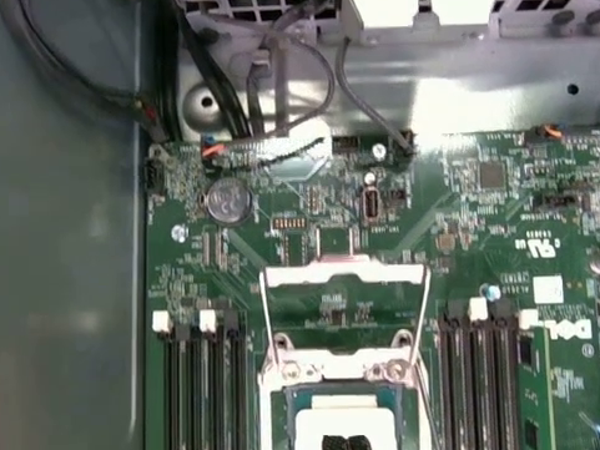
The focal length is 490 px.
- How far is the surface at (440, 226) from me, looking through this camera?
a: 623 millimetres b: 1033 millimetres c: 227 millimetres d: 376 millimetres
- c: 227 millimetres
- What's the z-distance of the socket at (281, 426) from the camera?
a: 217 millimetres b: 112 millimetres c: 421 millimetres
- a: 217 millimetres
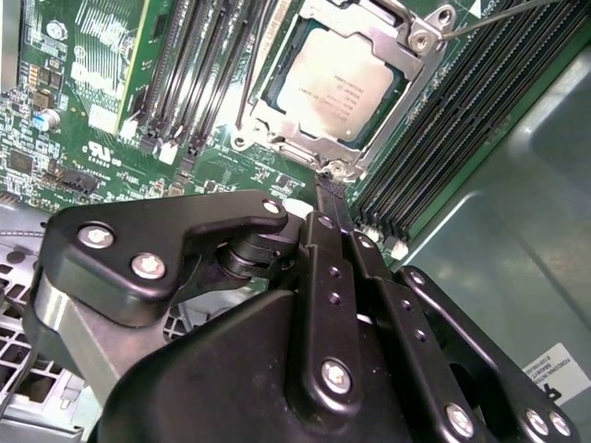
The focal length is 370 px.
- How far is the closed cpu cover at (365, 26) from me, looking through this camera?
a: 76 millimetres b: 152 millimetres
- b: 152 millimetres
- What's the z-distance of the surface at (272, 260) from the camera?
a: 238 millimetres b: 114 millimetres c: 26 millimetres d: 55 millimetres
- b: 114 millimetres
